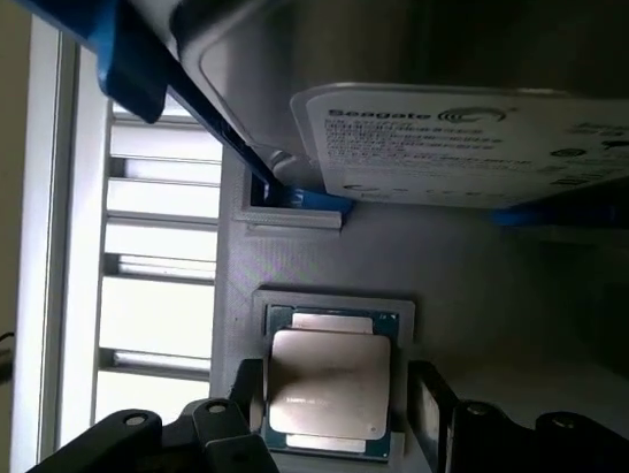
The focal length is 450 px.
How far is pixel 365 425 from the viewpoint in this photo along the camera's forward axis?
0.516ft

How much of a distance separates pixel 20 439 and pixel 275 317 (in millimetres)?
126

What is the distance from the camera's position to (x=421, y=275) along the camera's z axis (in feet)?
0.555

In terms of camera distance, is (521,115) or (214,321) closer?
(521,115)

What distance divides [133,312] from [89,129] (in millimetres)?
78

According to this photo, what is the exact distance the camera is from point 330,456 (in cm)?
16.3

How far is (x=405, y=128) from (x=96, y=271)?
16.1 centimetres

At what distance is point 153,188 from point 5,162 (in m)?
1.116

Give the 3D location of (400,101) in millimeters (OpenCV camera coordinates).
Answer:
(10, -16, 53)

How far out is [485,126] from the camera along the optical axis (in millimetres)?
60

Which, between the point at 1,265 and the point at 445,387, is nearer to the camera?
the point at 445,387

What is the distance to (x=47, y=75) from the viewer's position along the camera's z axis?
0.181 metres

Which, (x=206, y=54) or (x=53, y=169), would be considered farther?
(x=53, y=169)

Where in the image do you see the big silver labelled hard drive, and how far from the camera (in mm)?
(484, 142), 68 mm

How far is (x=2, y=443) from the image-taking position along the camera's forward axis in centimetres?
105.0

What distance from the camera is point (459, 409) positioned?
0.106 m

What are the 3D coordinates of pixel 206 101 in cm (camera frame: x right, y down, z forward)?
(-1.7, -2.1, 7.0)

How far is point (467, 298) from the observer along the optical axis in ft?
0.552
